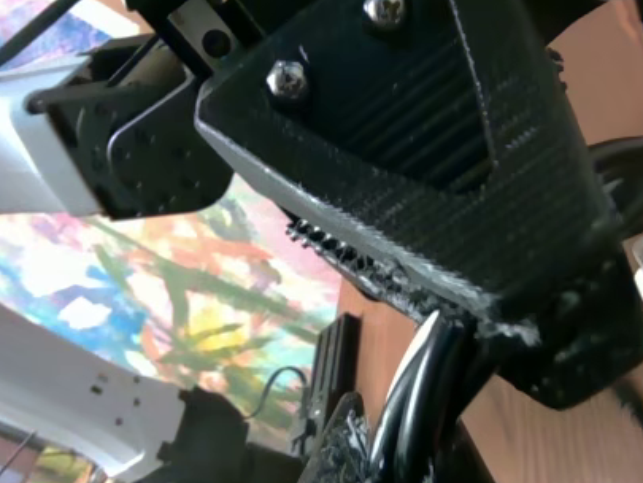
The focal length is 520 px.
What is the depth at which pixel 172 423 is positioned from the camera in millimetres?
408

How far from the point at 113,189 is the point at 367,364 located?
1.256ft

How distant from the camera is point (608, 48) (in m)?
0.43

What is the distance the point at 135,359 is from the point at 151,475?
3.761 feet

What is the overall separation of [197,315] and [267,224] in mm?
370

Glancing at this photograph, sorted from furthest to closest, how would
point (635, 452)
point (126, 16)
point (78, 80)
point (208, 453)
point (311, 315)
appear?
point (311, 315)
point (126, 16)
point (208, 453)
point (635, 452)
point (78, 80)

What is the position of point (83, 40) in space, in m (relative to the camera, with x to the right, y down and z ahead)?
(-0.358, -0.305, 0.835)

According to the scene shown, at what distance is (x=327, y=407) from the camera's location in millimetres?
510

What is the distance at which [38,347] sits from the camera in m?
0.37

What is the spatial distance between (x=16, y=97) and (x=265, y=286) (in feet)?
3.25

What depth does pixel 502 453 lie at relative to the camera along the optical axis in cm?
31.7

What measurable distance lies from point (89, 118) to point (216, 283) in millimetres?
1025

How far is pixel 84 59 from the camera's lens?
0.746ft

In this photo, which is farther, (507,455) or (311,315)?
(311,315)

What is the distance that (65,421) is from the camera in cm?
36.1

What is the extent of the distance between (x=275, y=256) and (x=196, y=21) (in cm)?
99.9

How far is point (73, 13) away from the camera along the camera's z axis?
0.81m

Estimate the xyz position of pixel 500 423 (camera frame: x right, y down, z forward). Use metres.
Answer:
(0.120, 0.122, 0.330)

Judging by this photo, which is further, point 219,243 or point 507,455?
point 219,243

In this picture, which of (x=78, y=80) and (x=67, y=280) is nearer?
(x=78, y=80)

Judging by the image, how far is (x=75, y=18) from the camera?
32.03 inches

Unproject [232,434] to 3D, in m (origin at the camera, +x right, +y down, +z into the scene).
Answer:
(-0.072, 0.160, 0.434)

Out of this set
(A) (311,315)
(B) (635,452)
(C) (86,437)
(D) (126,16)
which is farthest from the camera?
(A) (311,315)
